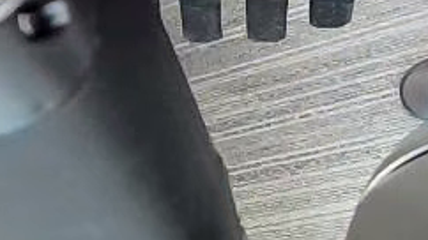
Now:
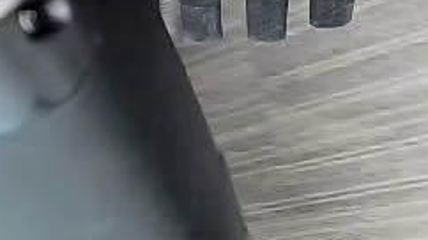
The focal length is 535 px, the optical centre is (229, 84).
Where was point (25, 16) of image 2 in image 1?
on the gripper
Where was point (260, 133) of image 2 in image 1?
hidden
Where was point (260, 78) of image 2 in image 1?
hidden
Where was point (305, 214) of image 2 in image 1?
hidden
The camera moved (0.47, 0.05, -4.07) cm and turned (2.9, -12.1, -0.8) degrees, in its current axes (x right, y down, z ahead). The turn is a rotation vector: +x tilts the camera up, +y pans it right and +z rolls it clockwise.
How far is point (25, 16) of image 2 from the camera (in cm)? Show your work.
Match in image 1: it moves with the camera, so can't triangulate
Depth ≈ 5.2 cm
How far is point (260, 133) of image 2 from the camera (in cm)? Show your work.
Match in image 1: hidden, so can't triangulate
Depth ≈ 68.0 cm
